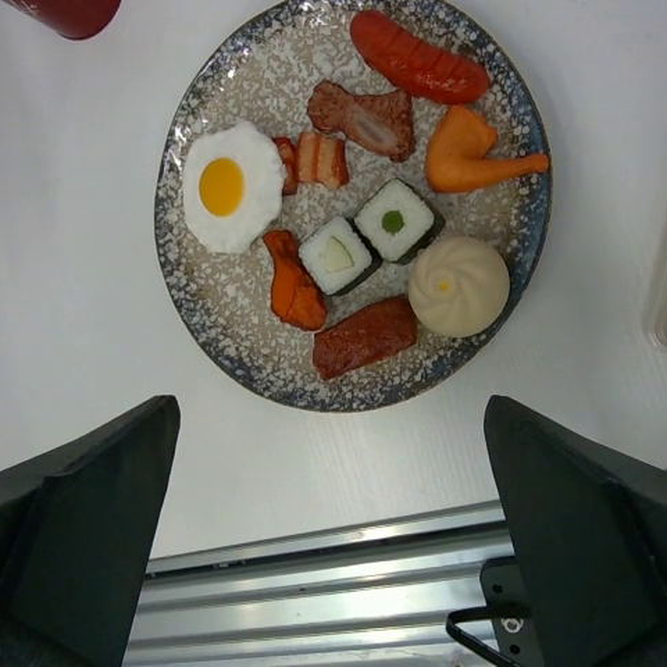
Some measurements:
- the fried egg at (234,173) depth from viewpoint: 367 mm.
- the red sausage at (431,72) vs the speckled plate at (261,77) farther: The speckled plate.
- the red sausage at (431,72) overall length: 90 mm.
